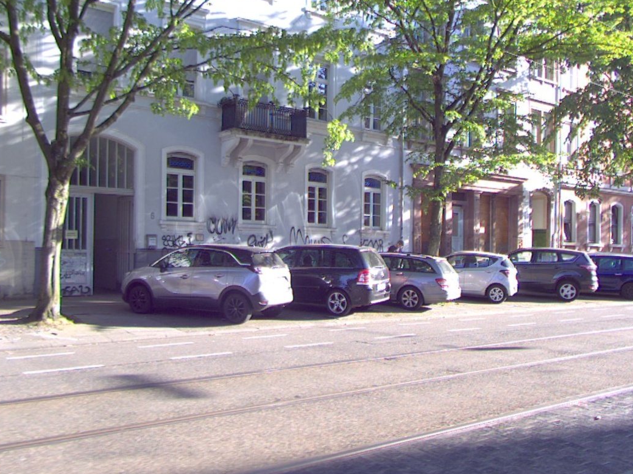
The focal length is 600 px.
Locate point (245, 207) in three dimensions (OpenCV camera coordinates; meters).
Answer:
(-2.69, -1.05, 22.35)

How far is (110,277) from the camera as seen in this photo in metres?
19.1

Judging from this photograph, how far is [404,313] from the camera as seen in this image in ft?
48.4

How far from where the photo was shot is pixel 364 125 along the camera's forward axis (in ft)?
77.5

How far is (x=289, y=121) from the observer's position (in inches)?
801

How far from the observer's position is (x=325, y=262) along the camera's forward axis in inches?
562

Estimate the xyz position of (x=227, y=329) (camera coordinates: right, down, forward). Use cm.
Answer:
(-175, 174, 1165)

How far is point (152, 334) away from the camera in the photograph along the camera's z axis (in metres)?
10.7

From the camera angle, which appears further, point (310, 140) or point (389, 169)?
point (389, 169)

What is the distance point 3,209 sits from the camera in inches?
598

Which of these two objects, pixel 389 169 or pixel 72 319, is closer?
pixel 72 319

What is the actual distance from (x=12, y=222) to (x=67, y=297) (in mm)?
2365

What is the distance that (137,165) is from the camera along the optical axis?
17.4m

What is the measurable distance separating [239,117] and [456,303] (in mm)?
8556

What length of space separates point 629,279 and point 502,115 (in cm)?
841

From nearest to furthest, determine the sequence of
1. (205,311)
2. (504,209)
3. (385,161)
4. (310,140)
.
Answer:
(205,311), (310,140), (385,161), (504,209)

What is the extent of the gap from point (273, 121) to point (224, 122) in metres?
1.90

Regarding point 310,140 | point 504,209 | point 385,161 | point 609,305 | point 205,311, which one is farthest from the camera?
point 504,209

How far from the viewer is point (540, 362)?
8115 mm

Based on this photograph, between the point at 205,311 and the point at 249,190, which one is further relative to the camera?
the point at 249,190

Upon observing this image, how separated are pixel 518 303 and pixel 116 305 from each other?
11367 mm

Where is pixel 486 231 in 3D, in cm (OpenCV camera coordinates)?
(775, -24, 2784)

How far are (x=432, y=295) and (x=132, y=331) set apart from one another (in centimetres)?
819
